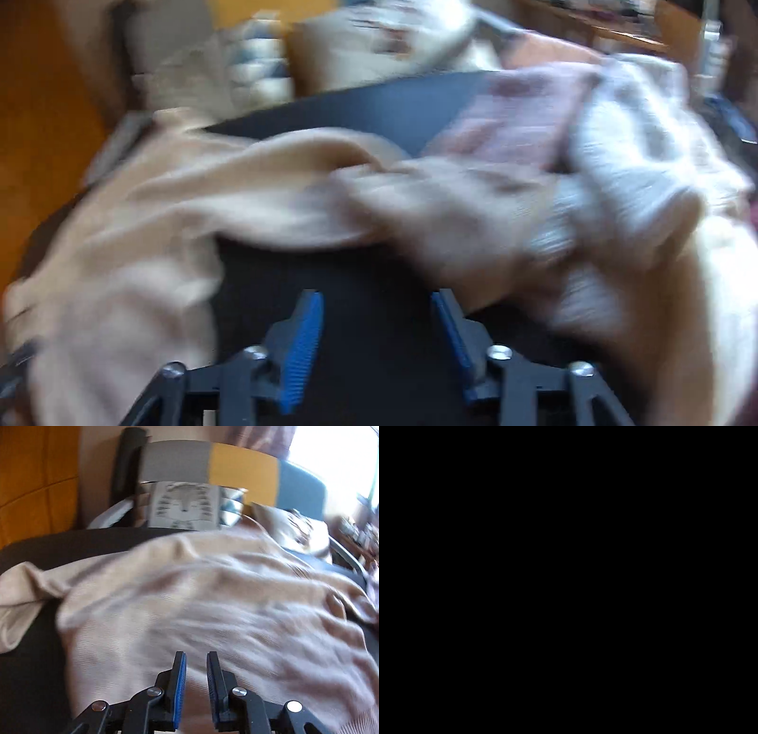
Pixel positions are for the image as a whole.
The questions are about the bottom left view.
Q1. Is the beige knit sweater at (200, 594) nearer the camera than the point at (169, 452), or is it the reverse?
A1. The beige knit sweater at (200, 594).

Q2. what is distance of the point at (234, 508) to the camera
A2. 0.808 meters.

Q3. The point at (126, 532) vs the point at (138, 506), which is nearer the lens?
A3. The point at (126, 532).

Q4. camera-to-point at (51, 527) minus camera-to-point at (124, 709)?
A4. 0.805 meters.

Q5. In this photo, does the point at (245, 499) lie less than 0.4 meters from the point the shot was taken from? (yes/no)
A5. No.

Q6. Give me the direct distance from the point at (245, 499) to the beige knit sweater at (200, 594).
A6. 0.815 meters.

